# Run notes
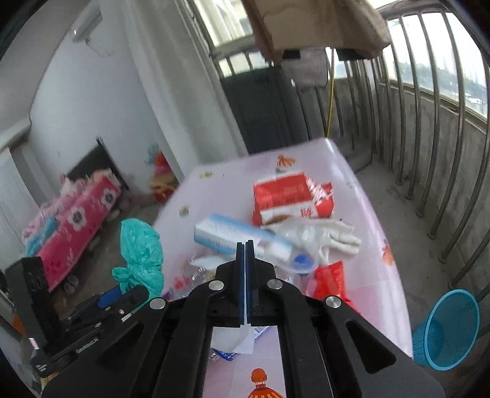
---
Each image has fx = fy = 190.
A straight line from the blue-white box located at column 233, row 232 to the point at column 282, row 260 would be 9 cm long.
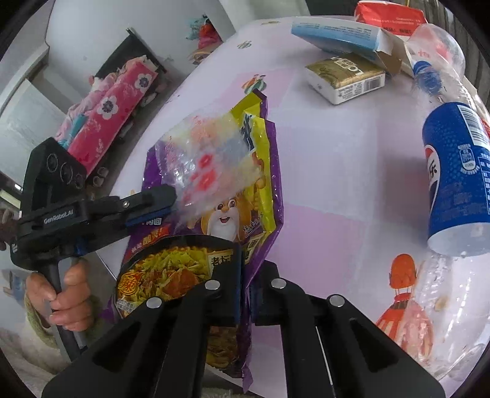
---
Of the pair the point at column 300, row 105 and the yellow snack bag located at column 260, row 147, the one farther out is the point at column 300, row 105.
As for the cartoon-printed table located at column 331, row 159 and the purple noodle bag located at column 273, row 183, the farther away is the cartoon-printed table.
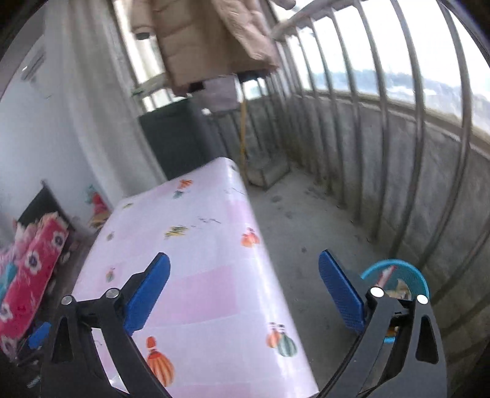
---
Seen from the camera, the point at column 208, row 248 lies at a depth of 35 cm.
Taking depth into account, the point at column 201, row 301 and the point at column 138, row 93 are 168 cm apart.
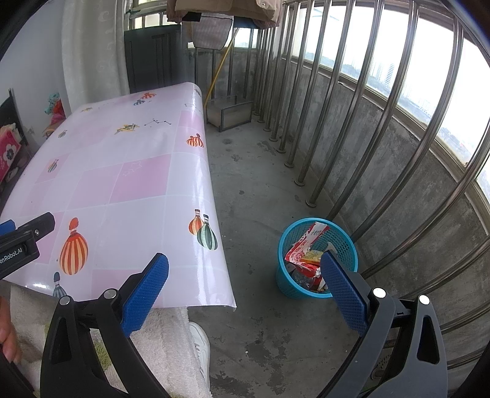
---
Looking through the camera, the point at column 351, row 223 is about 74 cm away.
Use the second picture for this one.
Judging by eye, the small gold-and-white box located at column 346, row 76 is 13 cm from the camera.
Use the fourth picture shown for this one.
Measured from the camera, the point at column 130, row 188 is 25 cm away.
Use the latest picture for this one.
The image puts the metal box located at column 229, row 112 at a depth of 125 cm.
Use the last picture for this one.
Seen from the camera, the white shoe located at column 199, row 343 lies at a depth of 40 cm.
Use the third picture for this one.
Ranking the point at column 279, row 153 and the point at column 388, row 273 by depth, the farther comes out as the point at column 279, row 153.
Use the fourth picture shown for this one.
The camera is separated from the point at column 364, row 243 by 66 cm.
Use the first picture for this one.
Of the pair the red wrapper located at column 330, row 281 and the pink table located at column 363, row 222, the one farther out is the pink table.
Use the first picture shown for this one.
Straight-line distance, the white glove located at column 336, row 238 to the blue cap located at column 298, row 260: 9 cm.
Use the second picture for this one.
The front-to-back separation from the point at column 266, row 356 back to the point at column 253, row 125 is 4 cm.
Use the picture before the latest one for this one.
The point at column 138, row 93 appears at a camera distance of 124 cm.
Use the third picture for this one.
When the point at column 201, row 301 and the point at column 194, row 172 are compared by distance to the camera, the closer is the point at column 201, row 301.
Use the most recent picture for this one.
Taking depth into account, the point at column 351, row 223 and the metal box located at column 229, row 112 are 107 cm apart.
